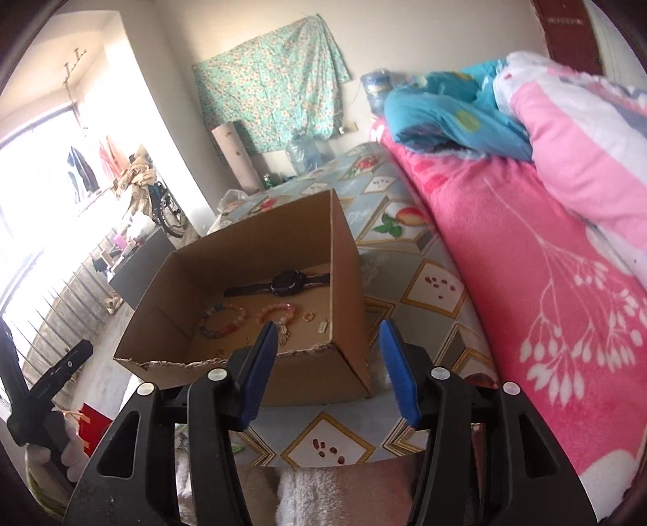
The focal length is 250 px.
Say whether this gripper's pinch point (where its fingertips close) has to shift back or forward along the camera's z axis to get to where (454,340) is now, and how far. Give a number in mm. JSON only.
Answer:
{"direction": "forward", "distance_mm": 62}

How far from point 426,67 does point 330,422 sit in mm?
2299

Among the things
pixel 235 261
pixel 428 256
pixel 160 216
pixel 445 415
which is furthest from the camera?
pixel 160 216

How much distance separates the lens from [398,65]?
1468 millimetres

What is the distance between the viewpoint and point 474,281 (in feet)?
0.756

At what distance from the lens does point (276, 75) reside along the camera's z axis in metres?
1.570

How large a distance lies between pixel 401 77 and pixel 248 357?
222.4 cm

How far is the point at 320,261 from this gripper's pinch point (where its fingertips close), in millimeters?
214

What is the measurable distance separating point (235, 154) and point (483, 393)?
2.211 m

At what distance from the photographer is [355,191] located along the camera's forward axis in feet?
1.588

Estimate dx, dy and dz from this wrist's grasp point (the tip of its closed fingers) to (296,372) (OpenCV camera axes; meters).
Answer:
(-0.024, 0.034, 0.026)

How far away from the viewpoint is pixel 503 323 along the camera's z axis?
180 millimetres

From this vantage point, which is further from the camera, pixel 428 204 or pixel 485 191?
pixel 428 204

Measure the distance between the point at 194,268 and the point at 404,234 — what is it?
0.316 metres

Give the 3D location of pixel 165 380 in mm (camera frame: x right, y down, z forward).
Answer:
(-154, 106, 176)

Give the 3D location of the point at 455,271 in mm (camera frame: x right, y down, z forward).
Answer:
(138, 5, 251)

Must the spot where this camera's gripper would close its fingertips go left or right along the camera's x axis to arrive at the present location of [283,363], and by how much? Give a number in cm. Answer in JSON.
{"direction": "left", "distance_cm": 3.1}

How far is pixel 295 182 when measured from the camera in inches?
28.94

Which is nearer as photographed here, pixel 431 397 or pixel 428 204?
pixel 431 397

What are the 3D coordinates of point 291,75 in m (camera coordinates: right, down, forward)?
(-0.323, -1.566, 1.582)

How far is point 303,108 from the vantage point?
5.850 ft

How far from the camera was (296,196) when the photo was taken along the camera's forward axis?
0.639 metres

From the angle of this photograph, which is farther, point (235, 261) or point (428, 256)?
point (235, 261)

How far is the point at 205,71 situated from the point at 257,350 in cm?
247.0

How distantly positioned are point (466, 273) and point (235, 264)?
30.8 cm

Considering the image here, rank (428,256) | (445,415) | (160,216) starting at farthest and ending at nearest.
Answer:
(160,216) > (428,256) > (445,415)

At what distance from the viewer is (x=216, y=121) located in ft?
5.859
